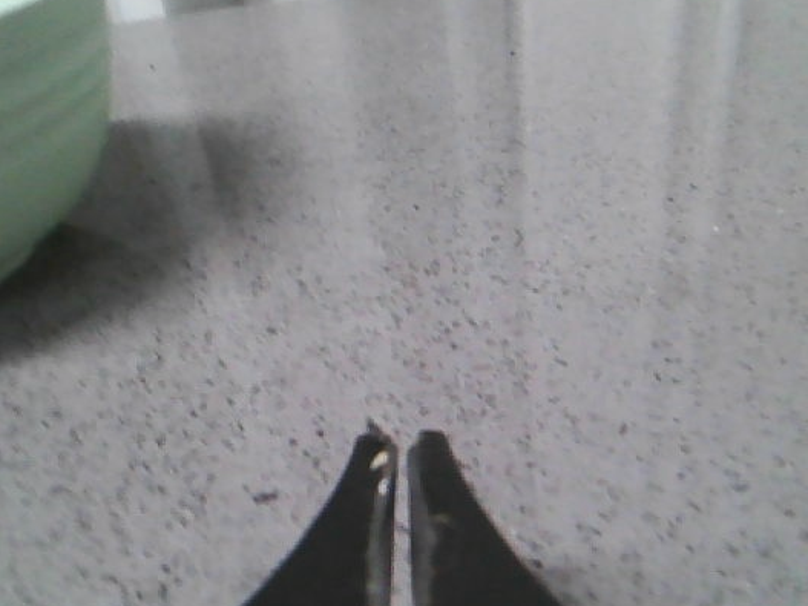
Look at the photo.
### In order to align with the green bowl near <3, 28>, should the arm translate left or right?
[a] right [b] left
b

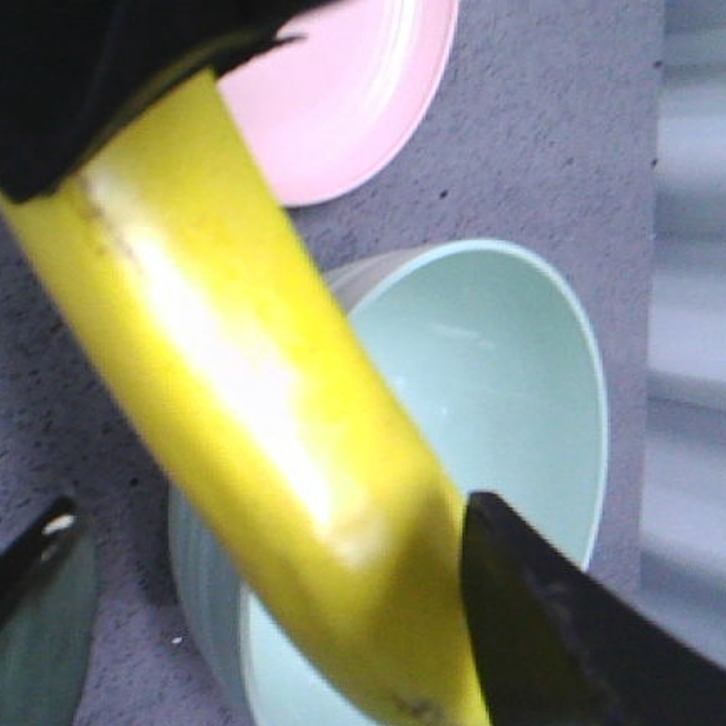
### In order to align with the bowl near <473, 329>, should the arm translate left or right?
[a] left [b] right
b

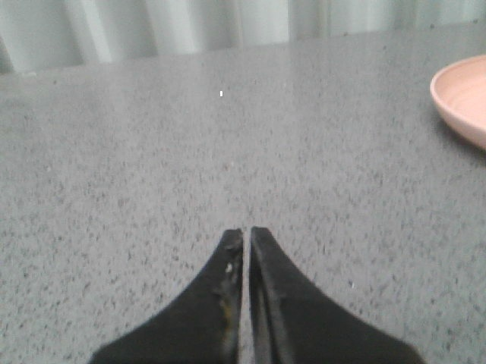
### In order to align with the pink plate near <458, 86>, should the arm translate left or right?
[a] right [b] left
a

